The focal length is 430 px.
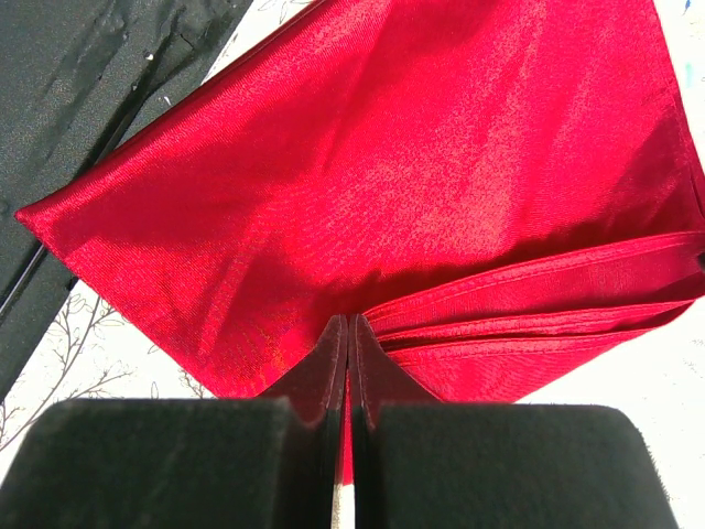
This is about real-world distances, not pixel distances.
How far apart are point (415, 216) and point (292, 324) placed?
0.063 m

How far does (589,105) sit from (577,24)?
0.032m

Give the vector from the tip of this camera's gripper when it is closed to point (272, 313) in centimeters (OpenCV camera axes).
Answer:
(-2.8, -0.3, 0.9)

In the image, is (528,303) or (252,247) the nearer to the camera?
(252,247)

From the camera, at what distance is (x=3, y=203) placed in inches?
5.19

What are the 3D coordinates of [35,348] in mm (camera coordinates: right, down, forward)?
(-107, 27, 144)

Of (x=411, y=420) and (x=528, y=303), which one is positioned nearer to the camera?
(x=411, y=420)

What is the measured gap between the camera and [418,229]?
0.170 meters

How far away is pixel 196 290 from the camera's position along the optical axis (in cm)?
14.7

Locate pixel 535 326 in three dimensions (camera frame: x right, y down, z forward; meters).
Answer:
(0.080, 0.025, 0.188)

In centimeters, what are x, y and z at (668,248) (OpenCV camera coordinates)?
(14.8, -1.0, 20.1)

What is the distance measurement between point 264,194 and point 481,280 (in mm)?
94

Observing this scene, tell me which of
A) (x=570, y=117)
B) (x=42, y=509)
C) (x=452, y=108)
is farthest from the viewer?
(x=570, y=117)

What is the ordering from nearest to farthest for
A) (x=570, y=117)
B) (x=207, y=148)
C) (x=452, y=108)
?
(x=207, y=148)
(x=452, y=108)
(x=570, y=117)

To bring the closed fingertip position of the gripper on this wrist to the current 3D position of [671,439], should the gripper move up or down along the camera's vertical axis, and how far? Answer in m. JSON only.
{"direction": "down", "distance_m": 0.089}

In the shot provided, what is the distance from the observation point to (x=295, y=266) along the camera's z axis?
0.157 meters

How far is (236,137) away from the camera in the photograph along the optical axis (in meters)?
0.137

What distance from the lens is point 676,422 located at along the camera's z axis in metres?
0.269

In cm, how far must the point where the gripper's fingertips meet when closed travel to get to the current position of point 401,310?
3.1

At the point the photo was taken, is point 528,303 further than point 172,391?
Yes

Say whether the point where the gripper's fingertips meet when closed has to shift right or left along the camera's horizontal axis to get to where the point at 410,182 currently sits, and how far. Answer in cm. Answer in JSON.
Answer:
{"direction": "right", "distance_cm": 2.3}

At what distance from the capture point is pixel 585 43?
0.175 meters

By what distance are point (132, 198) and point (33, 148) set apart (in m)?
0.034

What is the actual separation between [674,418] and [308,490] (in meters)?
0.302

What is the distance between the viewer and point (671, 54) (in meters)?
0.195

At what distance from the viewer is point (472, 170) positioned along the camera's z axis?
0.171m
